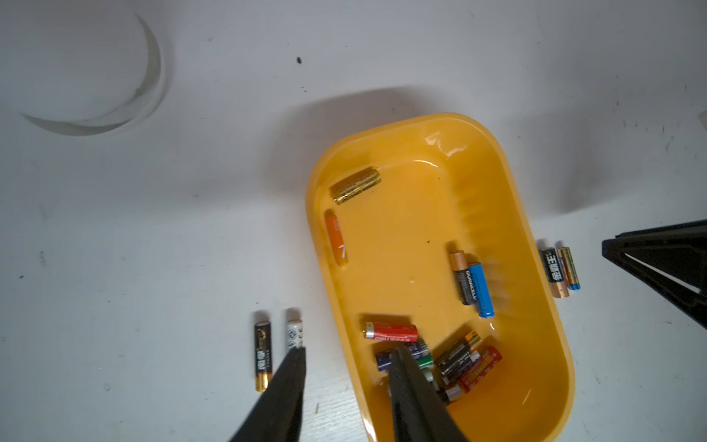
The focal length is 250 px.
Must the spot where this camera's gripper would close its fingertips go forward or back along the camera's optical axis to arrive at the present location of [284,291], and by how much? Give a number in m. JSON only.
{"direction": "forward", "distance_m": 0.130}

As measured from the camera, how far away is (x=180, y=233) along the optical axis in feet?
0.716

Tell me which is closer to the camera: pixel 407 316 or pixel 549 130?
pixel 407 316

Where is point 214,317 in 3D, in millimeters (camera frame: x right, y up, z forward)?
(-117, -82, 215)

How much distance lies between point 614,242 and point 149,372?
0.403 meters

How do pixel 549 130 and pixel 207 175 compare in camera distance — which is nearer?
pixel 207 175

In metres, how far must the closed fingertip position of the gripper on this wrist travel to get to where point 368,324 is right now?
0.135

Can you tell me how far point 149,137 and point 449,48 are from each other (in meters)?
0.318

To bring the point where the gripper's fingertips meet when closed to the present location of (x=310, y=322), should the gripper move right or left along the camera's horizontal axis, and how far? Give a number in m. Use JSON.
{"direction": "left", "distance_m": 0.037}

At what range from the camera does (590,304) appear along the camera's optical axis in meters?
0.271

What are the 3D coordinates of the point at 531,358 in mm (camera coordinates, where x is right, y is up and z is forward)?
(156, -114, 213)

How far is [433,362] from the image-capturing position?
0.738 feet

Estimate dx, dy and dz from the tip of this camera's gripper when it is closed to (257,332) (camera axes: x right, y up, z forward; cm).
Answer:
(-7.7, -3.9, 11.2)

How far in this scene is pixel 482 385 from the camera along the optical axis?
0.229m

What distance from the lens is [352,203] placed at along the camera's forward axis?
0.240 meters

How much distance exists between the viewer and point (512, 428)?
0.634ft

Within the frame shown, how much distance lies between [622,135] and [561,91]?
0.308 feet

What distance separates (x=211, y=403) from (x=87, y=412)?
0.301 feet

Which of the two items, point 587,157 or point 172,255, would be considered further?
point 587,157

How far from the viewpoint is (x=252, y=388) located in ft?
0.700

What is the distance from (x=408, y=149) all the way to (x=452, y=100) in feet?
0.300

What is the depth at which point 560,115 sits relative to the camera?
0.958ft

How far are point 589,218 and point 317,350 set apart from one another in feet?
1.078

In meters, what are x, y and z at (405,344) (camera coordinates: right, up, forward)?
(0.051, -0.110, 0.228)

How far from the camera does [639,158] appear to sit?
30.3cm
